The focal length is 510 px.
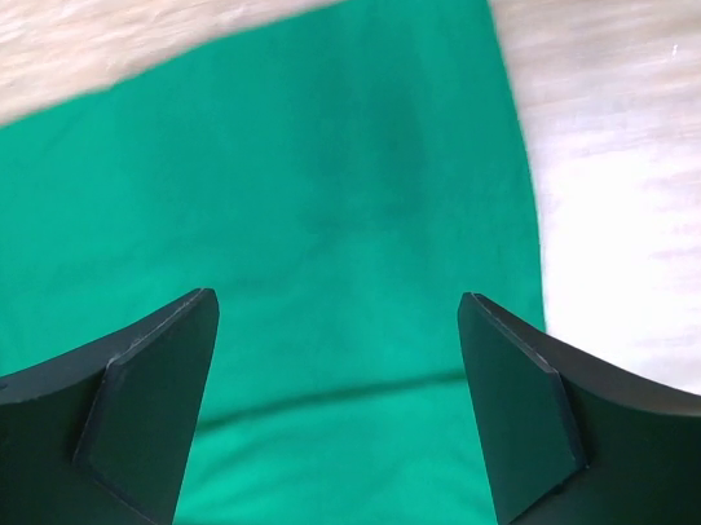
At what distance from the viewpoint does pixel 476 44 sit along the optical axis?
22.8cm

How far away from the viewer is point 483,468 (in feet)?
0.949

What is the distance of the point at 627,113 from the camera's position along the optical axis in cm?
22.5

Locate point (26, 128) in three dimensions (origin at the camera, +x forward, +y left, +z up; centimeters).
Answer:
(28.1, 18.5, 7.6)

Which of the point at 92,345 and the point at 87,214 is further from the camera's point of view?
the point at 87,214

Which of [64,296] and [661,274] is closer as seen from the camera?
[661,274]

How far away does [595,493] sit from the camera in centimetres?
7.2

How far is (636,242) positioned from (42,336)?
1.136 ft

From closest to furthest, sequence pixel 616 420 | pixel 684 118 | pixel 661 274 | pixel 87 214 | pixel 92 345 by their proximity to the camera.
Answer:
pixel 616 420 < pixel 92 345 < pixel 684 118 < pixel 661 274 < pixel 87 214

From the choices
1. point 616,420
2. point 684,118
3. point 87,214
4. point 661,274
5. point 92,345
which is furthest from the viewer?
point 87,214

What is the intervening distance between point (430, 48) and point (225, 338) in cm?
19.1

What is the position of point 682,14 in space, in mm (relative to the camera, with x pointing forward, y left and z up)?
(211, -141, 105)

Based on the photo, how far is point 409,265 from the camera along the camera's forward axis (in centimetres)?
26.4

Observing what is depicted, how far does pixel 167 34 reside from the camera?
0.828 feet

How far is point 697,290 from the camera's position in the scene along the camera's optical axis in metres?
0.242

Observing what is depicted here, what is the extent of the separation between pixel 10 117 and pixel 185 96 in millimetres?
111

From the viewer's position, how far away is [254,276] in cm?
28.1

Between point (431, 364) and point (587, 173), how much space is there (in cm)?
12.4

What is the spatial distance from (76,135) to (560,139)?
0.255 m

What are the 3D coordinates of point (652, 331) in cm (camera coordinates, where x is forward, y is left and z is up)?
(25.1, -14.9, -3.4)

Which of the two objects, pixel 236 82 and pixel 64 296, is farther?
pixel 64 296

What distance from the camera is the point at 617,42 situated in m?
0.218

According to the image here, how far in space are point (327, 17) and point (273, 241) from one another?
0.380 ft
